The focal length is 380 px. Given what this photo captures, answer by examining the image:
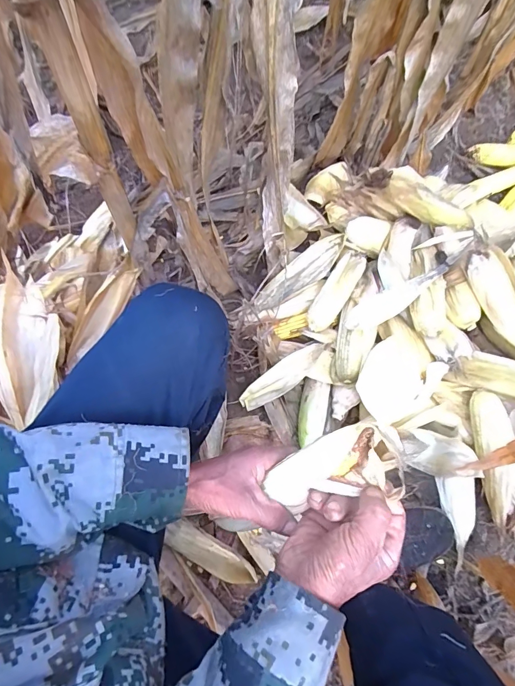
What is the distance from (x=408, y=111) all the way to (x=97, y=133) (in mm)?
651

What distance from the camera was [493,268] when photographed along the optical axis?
0.77 metres

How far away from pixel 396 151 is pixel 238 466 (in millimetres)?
766

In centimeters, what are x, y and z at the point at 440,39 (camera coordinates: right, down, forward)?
(29.7, -49.1, 70.3)

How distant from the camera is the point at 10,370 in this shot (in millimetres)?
514

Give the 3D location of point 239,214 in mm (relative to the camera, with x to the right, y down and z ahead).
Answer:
(-51, -320, 1019)

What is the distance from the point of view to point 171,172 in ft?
1.75

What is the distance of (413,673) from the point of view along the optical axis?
0.35 m

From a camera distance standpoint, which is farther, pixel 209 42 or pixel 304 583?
pixel 209 42

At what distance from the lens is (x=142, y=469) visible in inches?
13.69

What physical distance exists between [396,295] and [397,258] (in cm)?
10.9

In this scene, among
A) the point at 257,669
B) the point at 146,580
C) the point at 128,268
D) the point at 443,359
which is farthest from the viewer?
the point at 443,359

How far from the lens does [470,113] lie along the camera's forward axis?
3.820ft

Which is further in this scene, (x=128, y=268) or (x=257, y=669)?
(x=128, y=268)

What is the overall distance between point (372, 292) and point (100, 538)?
69.1cm

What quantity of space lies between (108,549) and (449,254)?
0.81 metres

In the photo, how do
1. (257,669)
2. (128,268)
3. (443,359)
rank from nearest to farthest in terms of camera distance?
(257,669)
(128,268)
(443,359)

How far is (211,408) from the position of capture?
482mm

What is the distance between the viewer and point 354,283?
85.8cm

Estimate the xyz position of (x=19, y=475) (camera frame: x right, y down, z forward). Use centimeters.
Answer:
(-21.3, 12.0, 31.9)

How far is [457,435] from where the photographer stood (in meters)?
0.81

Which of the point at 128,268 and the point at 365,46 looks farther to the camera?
the point at 365,46

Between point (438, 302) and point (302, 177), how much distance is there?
0.51 meters
